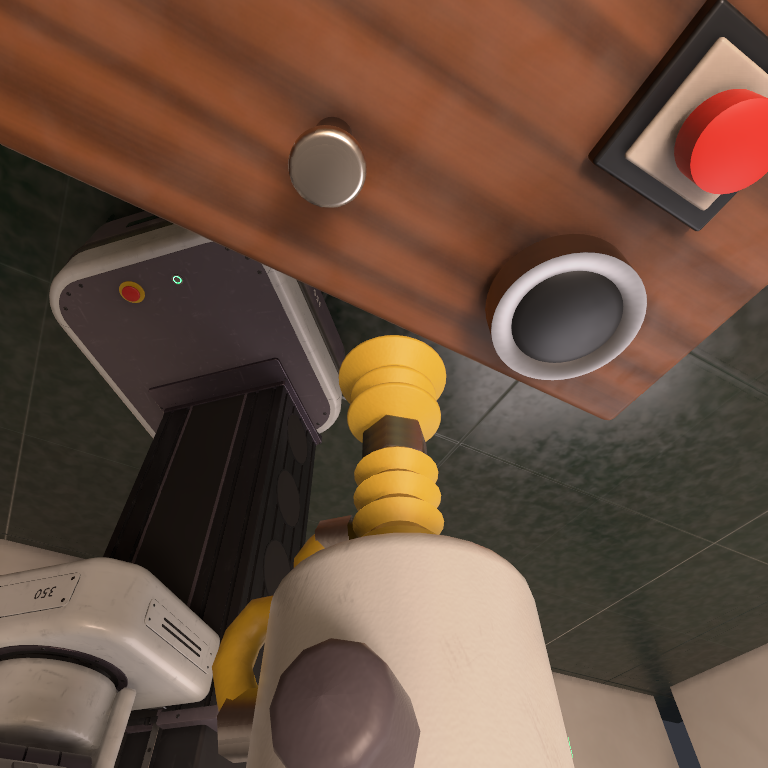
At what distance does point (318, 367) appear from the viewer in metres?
1.173

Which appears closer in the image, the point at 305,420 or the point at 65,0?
the point at 65,0

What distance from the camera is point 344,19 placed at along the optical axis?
304 millimetres

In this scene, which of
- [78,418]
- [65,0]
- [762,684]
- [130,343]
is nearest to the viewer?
[65,0]

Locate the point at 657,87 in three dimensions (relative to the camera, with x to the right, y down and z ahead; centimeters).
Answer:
(16.0, -17.4, 31.5)

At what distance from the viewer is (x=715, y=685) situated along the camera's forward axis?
281.7 centimetres

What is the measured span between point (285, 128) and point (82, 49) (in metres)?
0.120

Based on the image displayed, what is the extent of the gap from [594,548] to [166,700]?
5.916 feet

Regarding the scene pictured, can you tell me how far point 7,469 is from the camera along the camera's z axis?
1.749m

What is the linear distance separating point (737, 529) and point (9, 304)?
8.171 ft

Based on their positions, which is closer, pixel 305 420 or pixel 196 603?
pixel 196 603

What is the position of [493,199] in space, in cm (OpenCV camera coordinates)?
(7.6, -12.8, 37.2)

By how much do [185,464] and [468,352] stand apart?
2.597ft

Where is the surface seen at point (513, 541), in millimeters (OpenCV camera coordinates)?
(497, 604, 2060)

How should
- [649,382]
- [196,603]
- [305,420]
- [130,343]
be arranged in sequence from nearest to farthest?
1. [649,382]
2. [196,603]
3. [130,343]
4. [305,420]

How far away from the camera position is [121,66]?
31.7 cm

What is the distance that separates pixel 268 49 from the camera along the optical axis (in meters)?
0.312

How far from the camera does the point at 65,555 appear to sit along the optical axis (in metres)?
2.071

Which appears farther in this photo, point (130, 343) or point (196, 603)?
point (130, 343)

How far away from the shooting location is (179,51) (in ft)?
1.025

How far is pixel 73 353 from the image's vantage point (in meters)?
1.447

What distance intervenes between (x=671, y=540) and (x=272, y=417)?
1736mm

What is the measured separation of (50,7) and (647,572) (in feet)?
8.238
